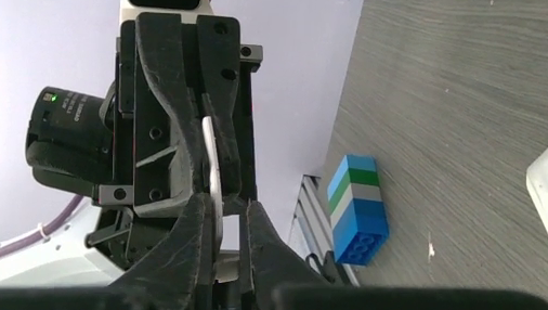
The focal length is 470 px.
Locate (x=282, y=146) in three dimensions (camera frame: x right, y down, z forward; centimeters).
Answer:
(1.1, -1.3, 75.7)

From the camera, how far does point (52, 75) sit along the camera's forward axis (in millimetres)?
676

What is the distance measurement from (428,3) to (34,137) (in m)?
0.354

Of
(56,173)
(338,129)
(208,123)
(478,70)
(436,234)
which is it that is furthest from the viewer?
(338,129)

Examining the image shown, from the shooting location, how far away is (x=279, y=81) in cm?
71.6

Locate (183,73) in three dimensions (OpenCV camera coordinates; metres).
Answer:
(-0.041, -0.036, 0.207)

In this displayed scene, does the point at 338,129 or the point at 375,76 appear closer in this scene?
the point at 375,76

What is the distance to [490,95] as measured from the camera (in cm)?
33.0

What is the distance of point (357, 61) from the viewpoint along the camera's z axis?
0.608 meters

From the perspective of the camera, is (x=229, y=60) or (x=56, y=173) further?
(x=56, y=173)

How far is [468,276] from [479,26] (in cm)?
18.0

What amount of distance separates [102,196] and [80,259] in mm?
166

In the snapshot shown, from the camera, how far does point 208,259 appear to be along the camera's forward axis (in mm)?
106

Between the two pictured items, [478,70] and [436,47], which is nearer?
[478,70]

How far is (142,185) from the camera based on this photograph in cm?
21.1

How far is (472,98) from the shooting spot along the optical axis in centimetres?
35.1

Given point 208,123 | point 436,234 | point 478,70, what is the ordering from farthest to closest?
point 436,234
point 478,70
point 208,123

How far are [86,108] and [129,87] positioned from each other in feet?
0.273

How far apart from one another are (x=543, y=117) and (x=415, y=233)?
0.156 m

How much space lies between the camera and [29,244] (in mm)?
391

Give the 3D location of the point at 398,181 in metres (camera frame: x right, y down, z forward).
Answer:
(0.116, 0.025, 0.451)

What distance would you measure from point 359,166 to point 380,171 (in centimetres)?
2.4

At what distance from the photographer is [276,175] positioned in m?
0.775
